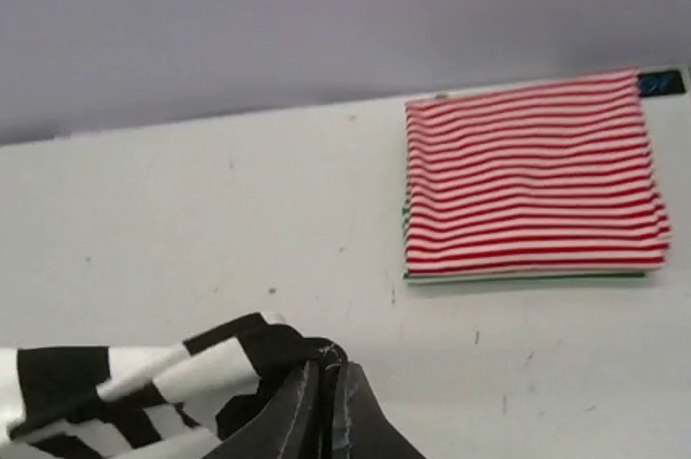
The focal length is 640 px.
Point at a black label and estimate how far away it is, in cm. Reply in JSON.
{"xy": [664, 81], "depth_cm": 59.3}
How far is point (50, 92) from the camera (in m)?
0.681
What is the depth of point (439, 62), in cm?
62.2
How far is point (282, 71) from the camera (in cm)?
64.1
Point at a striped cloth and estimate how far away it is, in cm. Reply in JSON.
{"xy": [529, 178], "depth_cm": 51.6}
